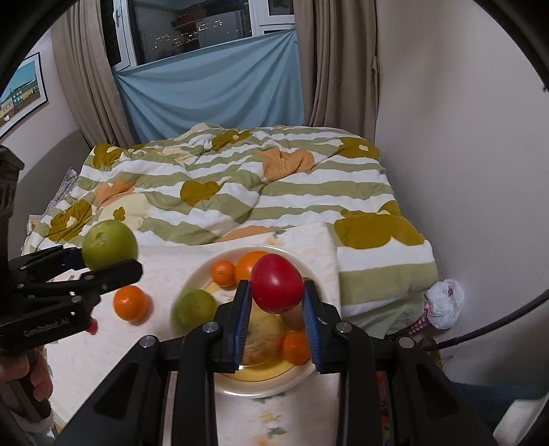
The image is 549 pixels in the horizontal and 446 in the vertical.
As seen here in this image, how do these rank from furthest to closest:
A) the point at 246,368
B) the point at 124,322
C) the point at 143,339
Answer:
the point at 124,322
the point at 246,368
the point at 143,339

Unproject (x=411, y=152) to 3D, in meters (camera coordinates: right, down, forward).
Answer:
(0.586, -0.353, 0.714)

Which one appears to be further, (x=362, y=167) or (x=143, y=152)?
(x=143, y=152)

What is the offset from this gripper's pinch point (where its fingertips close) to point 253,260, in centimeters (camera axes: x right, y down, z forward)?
(-2.7, -0.5, 12.7)

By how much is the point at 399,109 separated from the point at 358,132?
468 mm

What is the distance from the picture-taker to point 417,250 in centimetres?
39.4

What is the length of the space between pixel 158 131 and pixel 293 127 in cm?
105.2

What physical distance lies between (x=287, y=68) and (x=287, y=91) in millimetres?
165

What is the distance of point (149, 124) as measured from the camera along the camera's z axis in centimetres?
124.8

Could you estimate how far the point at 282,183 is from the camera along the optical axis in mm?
760

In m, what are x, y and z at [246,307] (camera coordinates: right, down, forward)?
(-0.014, 0.035, 0.096)

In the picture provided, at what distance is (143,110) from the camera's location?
1153 millimetres

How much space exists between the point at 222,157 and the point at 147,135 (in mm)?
973

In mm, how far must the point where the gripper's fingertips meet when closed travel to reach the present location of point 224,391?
144

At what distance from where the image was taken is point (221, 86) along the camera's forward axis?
43.73 inches

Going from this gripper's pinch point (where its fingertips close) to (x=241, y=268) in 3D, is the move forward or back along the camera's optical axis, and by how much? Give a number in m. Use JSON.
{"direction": "forward", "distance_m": 0.129}

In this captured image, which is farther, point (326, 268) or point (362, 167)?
point (362, 167)

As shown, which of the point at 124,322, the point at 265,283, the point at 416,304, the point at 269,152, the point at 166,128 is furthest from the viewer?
the point at 166,128

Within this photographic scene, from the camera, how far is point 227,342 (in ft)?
0.241

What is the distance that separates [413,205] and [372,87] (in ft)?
2.291

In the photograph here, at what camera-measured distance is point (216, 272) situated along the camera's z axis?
0.894ft

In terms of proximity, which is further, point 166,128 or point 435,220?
point 166,128

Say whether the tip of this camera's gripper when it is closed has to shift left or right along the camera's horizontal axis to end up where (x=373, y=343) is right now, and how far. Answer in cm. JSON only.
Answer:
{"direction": "right", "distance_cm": 3.9}

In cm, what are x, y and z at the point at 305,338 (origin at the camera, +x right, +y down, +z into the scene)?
(3.2, 11.0, 20.4)

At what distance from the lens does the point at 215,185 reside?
0.763 meters

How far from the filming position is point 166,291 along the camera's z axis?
0.292 m

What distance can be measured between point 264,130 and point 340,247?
865mm
